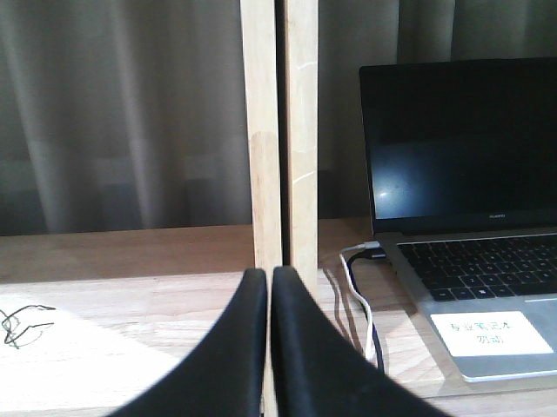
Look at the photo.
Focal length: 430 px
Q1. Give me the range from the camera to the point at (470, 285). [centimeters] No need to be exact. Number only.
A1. 42

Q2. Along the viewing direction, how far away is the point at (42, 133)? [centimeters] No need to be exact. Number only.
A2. 62

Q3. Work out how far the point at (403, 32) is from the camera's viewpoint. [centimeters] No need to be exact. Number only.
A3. 58

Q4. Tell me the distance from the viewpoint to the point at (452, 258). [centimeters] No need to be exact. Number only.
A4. 47

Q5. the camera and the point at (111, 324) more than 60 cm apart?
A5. Nope.

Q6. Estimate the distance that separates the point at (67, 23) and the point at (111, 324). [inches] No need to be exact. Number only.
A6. 16

